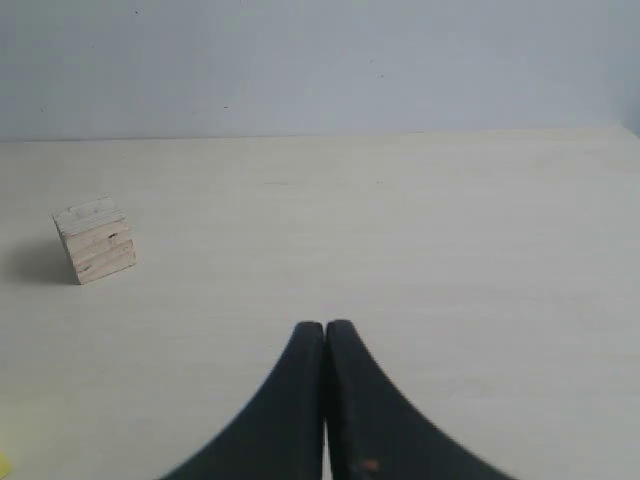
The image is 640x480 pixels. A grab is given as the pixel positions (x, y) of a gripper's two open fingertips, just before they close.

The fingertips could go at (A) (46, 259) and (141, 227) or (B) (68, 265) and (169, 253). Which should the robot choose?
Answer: A

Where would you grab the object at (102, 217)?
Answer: [[52, 257], [136, 229]]

